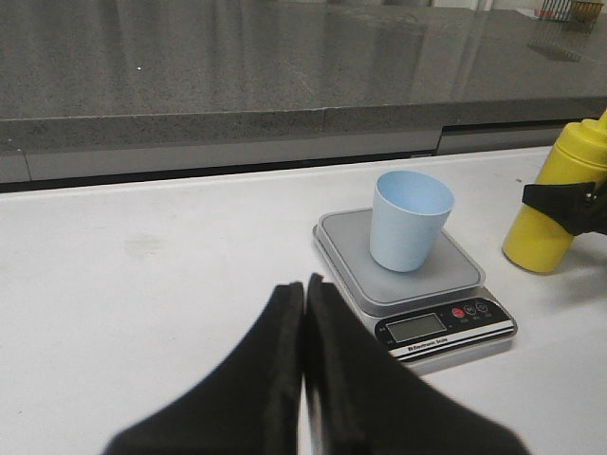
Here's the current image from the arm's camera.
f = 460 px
Measured point to point, the scale at (432, 315) and the cup at (401, 227) are 94 millimeters apart.
The physical width of the cup comes out to 67 millimeters.
The camera is separated from the bottle by 522 millimeters.
The real-world length of the cup comes to approximately 100 millimeters.
In this image, the depth of the scale is roughly 448 millimeters.
